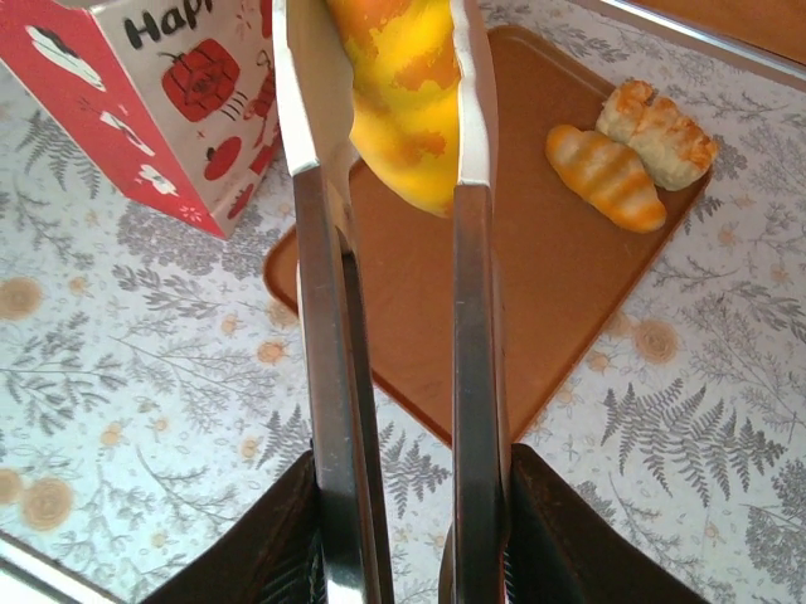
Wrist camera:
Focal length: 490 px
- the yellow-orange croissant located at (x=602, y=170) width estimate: 5.9 centimeters
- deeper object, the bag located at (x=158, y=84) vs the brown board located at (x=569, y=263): the brown board
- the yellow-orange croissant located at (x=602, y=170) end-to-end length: 13.1 centimeters
